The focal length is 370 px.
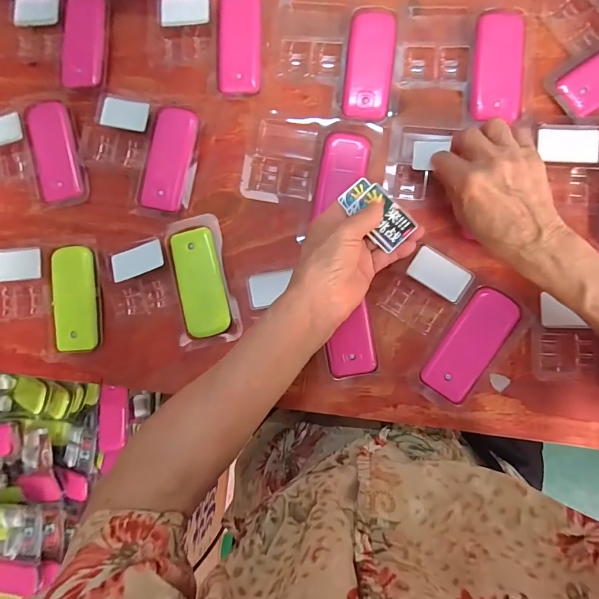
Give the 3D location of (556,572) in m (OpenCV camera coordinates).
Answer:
(0.149, 0.156, 0.214)

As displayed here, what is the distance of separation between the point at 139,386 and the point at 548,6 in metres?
0.56

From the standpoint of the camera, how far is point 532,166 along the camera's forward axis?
0.26 m

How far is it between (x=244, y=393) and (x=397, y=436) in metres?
0.21

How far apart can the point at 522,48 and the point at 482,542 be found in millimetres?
405

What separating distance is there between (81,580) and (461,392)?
0.29 m

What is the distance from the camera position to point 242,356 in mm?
269

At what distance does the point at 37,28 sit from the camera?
41.3 cm

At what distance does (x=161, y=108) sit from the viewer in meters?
0.37

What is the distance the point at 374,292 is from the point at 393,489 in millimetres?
165

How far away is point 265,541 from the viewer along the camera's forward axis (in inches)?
9.94

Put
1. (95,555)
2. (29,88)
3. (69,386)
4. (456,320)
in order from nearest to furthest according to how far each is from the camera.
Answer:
1. (95,555)
2. (456,320)
3. (29,88)
4. (69,386)

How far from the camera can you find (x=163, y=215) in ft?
1.24

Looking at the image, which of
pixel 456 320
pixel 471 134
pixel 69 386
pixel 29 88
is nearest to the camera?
pixel 471 134

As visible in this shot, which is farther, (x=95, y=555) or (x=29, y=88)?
(x=29, y=88)

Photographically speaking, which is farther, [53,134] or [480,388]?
[53,134]

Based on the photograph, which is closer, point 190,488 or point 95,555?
point 95,555

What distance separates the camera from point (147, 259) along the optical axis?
0.37 metres

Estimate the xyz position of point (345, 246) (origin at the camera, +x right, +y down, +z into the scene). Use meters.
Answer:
(0.033, -0.039, 0.259)

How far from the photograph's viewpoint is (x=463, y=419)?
0.34 metres

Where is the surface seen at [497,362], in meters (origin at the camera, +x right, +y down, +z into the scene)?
(0.184, 0.057, 0.330)

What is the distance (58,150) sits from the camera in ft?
1.29

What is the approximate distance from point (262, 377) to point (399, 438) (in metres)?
0.20
